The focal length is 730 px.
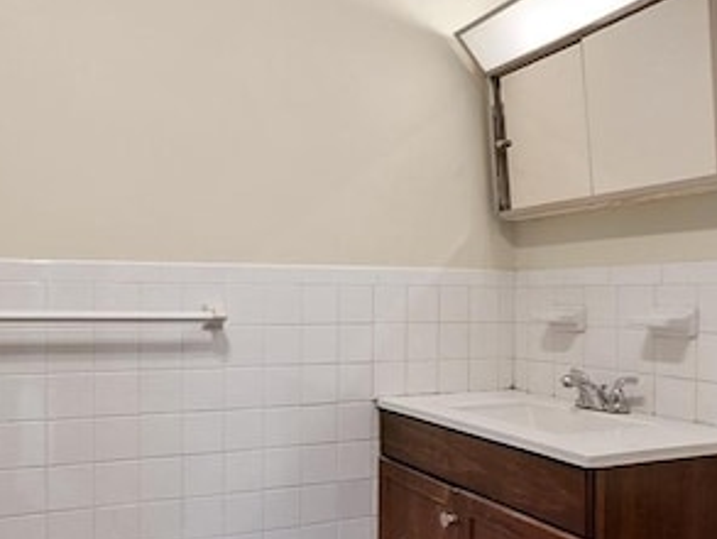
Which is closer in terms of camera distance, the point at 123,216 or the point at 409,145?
the point at 123,216

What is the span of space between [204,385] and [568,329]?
1.04 meters

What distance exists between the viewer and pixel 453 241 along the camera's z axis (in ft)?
7.49

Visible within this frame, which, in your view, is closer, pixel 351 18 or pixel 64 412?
pixel 64 412

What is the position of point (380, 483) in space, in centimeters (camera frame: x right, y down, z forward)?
(6, 61, 210)

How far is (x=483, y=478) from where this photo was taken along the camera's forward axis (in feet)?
5.49

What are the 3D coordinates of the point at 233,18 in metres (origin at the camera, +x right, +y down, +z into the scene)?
(-0.34, -0.67, 1.97)

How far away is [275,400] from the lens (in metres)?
1.98

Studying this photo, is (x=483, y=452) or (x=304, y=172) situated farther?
(x=304, y=172)

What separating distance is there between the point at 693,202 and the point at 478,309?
2.27ft

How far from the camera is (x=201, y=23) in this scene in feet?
6.32

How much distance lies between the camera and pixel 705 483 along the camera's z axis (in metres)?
1.54

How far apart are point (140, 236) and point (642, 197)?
126 cm

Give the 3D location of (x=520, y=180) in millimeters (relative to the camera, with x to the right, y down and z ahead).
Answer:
(469, -262, 2233)

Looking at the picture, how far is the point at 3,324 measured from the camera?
1.66 metres

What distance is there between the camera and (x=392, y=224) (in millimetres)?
2179

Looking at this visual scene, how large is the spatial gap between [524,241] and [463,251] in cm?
21

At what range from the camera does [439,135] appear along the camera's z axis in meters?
2.27

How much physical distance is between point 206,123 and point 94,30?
0.36 meters

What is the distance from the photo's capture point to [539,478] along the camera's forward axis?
1514mm

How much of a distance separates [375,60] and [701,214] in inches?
37.8
